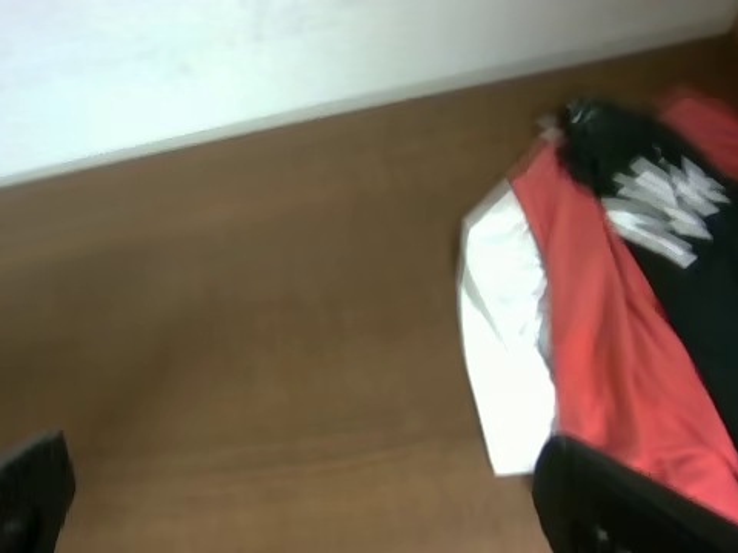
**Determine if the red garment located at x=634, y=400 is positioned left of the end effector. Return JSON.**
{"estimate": false}

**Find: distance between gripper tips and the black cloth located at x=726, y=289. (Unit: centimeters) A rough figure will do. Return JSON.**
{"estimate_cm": 45}

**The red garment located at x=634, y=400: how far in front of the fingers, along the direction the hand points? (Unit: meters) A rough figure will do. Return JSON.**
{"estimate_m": 0.20}

